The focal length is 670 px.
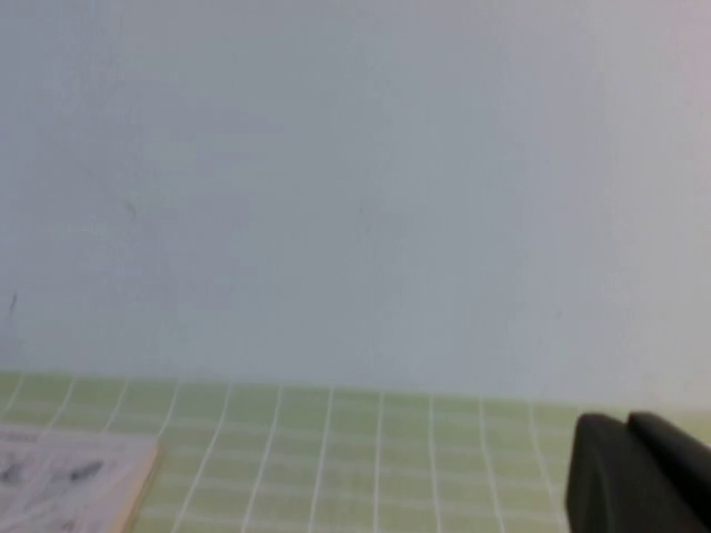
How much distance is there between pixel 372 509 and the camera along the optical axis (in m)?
0.511

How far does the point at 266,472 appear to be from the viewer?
1.766 ft

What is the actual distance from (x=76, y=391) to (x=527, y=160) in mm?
442

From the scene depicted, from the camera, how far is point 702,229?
1.857 feet

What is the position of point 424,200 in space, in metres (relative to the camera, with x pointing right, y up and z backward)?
(0.060, 0.067, -0.558)

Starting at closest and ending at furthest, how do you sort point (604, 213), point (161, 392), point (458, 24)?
point (458, 24) < point (604, 213) < point (161, 392)

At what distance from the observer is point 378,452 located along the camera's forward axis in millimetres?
572

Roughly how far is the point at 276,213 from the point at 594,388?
0.348m

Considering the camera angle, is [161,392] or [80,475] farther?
[161,392]

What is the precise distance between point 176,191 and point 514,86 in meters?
0.282

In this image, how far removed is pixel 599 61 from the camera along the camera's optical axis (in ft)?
1.654

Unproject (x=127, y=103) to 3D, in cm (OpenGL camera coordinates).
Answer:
(-17.4, 13.7, -52.4)

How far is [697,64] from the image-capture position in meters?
0.504

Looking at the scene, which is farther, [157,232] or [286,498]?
[157,232]

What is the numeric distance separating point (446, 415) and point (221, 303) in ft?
0.758

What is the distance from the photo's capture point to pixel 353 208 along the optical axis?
0.562 m

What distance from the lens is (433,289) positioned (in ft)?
1.967

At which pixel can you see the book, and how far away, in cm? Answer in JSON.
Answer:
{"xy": [61, 484], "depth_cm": 48.7}
